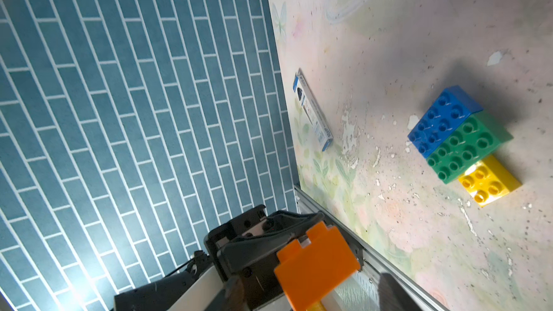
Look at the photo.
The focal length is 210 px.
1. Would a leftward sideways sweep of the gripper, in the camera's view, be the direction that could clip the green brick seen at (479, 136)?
No.
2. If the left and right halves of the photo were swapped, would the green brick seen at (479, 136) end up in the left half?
Yes.
